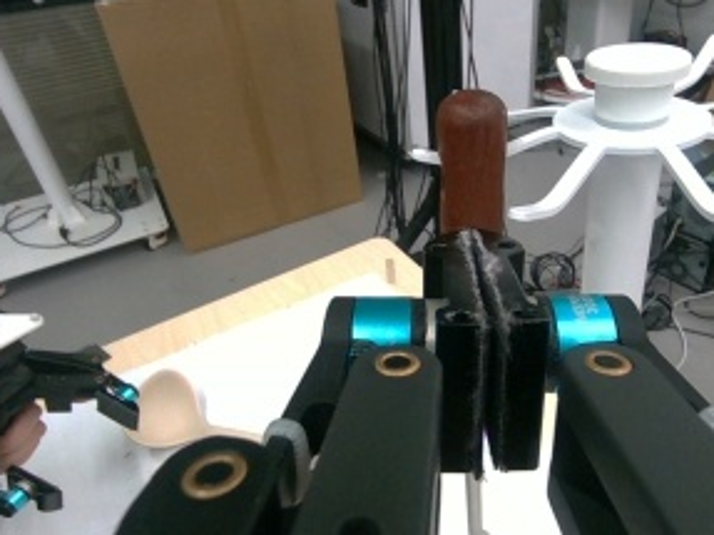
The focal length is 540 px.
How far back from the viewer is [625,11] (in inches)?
106.06

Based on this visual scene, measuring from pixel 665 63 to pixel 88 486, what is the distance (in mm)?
627

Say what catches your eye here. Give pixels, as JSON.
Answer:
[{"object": "brown handle", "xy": [471, 165]}, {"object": "white hook stand", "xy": [633, 182]}]

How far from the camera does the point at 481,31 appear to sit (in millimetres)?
2231

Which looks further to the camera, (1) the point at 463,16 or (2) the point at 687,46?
(2) the point at 687,46

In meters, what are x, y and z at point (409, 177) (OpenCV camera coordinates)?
(0.236, -0.397, 2.376)

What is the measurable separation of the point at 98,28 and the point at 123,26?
0.81 meters

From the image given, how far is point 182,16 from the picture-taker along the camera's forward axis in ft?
5.61

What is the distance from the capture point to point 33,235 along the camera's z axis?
2.25 meters

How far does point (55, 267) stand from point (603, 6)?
9.132 ft

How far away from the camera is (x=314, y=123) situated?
2.06m

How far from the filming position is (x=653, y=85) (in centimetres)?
13.0

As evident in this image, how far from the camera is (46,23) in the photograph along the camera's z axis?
225.1 centimetres

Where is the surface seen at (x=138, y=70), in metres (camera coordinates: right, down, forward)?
(-0.681, -0.618, 1.755)

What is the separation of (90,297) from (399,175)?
1192 millimetres

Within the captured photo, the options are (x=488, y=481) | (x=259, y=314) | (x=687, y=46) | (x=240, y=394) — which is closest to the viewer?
(x=488, y=481)

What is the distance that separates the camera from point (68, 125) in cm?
246.1

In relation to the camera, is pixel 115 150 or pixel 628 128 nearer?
pixel 628 128
